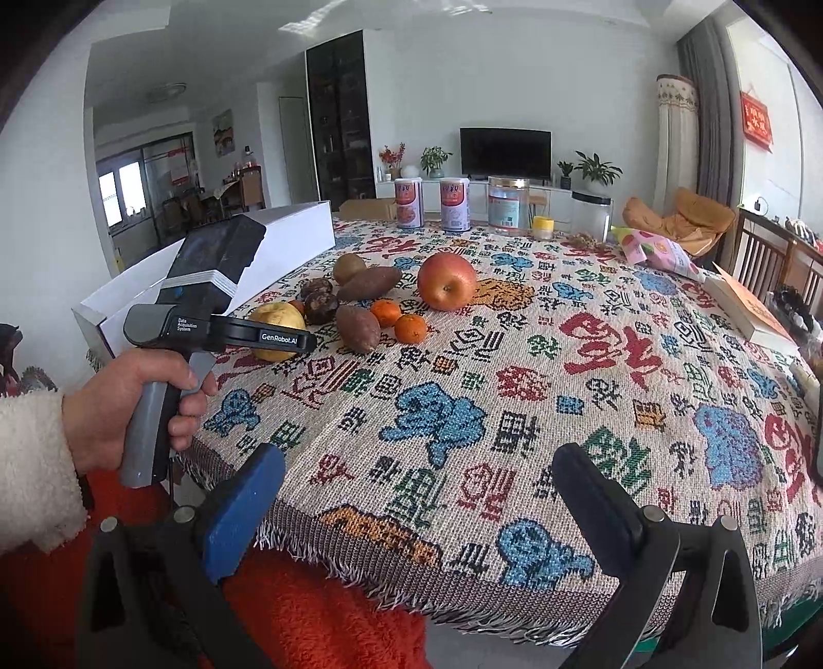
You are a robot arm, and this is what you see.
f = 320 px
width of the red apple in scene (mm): 66
